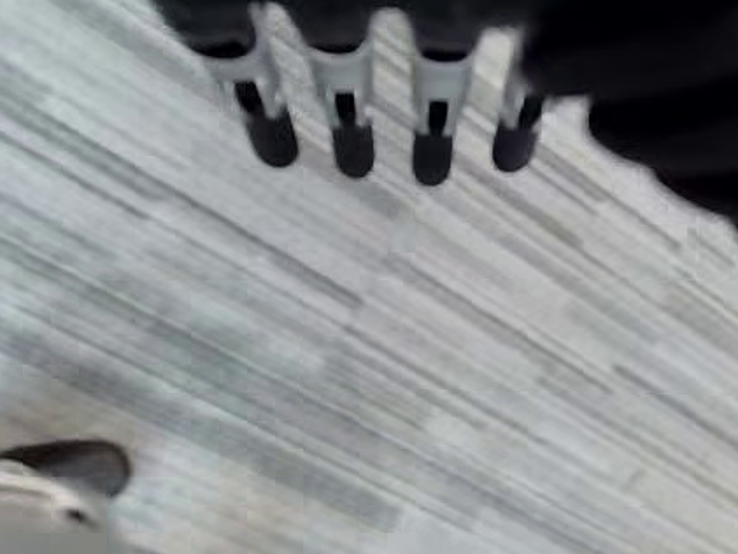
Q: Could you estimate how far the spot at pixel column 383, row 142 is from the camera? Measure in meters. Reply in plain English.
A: The estimated depth of the spot at pixel column 383, row 142 from the camera is 0.645 meters.
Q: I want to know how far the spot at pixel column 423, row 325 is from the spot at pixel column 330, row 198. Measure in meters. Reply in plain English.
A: The real-world distance between the spot at pixel column 423, row 325 and the spot at pixel column 330, row 198 is approximately 0.185 meters.
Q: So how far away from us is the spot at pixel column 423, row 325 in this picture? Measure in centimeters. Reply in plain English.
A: The spot at pixel column 423, row 325 appears at a camera distance of 63.4 centimeters.
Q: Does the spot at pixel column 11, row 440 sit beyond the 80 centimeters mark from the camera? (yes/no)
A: no
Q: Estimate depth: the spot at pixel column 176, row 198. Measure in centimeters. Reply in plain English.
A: The spot at pixel column 176, row 198 lies at roughly 58.9 centimeters from the camera.
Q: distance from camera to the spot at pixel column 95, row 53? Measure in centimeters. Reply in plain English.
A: The distance from the camera to the spot at pixel column 95, row 53 is 58.7 centimeters.
